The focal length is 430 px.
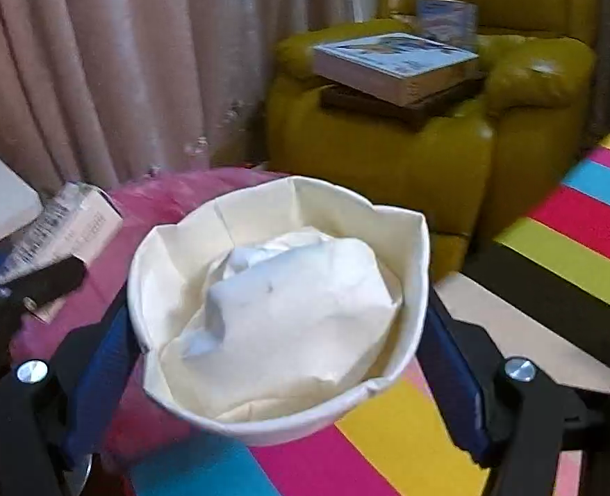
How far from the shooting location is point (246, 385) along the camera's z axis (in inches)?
3.56

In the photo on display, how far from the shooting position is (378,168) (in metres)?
0.99

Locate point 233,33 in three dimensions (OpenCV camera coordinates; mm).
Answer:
(-218, -657, 1193)

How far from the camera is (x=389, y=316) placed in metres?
0.10

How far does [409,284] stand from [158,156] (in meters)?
1.06

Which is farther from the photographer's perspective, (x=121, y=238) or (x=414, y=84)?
(x=414, y=84)

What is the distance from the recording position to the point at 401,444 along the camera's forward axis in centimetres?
19.7

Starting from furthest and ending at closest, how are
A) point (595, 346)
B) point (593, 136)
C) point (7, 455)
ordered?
point (593, 136)
point (595, 346)
point (7, 455)

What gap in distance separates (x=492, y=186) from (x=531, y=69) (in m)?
0.27

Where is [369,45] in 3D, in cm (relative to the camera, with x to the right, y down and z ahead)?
(18.1, -54.0, 105.8)

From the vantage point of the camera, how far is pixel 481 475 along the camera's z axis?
0.572ft

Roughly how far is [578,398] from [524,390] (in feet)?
0.06

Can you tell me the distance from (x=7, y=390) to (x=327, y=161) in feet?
3.45

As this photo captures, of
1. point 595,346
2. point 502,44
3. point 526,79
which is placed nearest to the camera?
point 595,346

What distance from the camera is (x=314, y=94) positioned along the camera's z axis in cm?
112.1

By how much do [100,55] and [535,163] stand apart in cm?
100.2

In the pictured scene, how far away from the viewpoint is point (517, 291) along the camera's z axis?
26.1 centimetres

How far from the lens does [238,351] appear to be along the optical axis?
91 millimetres

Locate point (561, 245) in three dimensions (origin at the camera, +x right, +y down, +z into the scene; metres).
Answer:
(0.194, 0.006, 0.283)

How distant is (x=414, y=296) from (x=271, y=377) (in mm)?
37

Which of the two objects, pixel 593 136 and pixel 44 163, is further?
pixel 593 136

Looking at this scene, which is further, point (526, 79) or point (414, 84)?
point (414, 84)

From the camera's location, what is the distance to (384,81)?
2.989 feet
